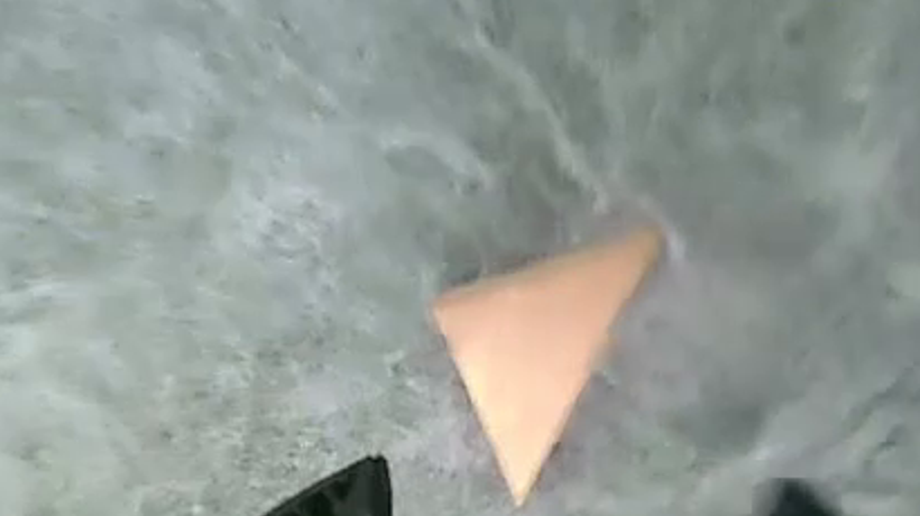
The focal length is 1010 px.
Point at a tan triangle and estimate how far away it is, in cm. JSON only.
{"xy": [528, 333], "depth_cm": 15.8}
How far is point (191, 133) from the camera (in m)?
0.17
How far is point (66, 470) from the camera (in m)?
0.18
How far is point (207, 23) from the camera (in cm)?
16.4
